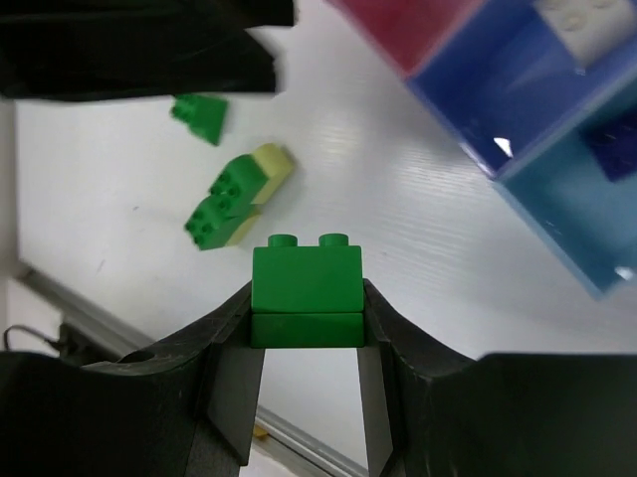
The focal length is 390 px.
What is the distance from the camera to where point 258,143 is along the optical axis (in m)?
0.374

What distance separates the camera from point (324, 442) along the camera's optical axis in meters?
0.369

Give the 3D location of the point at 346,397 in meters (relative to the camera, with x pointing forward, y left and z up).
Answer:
(0.350, -0.018, -0.146)

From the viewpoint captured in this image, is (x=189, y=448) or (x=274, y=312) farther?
(x=274, y=312)

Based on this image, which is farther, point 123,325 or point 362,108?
point 123,325

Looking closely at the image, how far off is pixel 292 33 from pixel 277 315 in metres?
0.308

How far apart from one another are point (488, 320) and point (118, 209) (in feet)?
1.517

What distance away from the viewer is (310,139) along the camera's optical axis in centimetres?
34.3

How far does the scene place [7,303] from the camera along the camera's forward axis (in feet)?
2.347

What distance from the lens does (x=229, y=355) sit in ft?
0.284

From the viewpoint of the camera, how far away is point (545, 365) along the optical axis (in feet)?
0.111

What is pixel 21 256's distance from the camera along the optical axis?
69.1 cm

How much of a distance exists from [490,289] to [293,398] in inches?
8.74

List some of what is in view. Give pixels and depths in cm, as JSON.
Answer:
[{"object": "light blue tray", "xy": [568, 229], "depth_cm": 24.5}, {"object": "bright green brick", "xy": [307, 281], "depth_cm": 11.0}, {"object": "beige brick", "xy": [587, 25], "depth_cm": 21.3}]

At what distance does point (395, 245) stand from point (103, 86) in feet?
0.762

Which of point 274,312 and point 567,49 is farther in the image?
point 567,49

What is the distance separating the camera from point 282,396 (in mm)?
392

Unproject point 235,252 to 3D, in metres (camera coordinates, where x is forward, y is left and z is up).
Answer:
(0.405, 0.095, -0.018)
